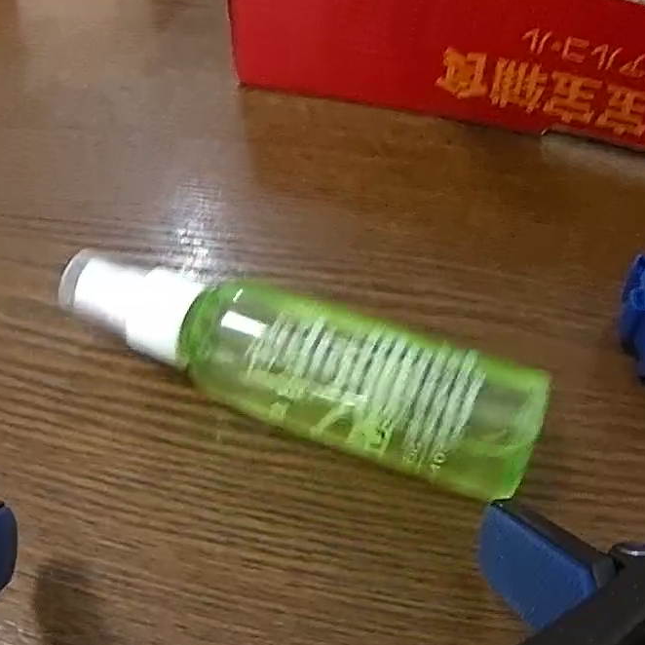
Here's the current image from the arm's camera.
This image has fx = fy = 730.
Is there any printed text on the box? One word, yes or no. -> Yes
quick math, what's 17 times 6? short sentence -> 17 times 6 is 102.
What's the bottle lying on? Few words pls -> a brown wooden surface
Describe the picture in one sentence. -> A translucent green bottle with a white top lies on its side on a wood-grain surface, with a red box behind it, part of a blue object at the right edge and blue gripper tips at the lower edges.
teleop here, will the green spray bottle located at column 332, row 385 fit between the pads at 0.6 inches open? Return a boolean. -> False
